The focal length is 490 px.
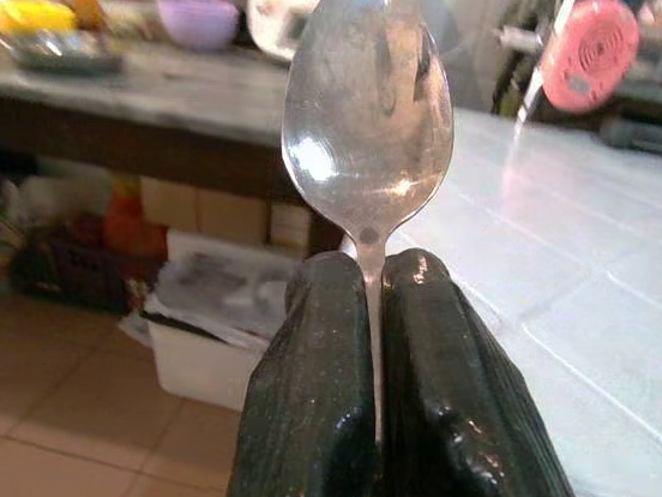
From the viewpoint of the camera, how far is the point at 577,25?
0.681 metres

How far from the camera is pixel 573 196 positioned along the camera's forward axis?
47.0 centimetres

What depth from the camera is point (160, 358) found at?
1055mm

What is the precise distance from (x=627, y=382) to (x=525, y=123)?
2.114 ft

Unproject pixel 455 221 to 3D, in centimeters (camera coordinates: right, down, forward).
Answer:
(9.6, -2.1, 37.3)

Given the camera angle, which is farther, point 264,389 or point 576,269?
point 576,269

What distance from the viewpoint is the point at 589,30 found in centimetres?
68.3

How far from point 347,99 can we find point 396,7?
25 mm

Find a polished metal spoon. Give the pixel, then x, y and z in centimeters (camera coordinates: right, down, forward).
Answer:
(367, 108), at (0.9, -3.4, 11.8)

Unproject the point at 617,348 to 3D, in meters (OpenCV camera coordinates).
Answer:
(0.148, 0.052, 0.245)

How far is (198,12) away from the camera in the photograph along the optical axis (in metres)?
0.881

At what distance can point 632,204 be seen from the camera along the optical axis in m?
0.473

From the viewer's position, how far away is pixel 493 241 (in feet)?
1.138

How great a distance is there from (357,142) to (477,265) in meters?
0.214

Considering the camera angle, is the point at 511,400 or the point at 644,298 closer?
the point at 511,400

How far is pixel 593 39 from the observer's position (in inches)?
27.11

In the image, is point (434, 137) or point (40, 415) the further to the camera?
point (40, 415)

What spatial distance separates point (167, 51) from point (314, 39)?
2.891 ft
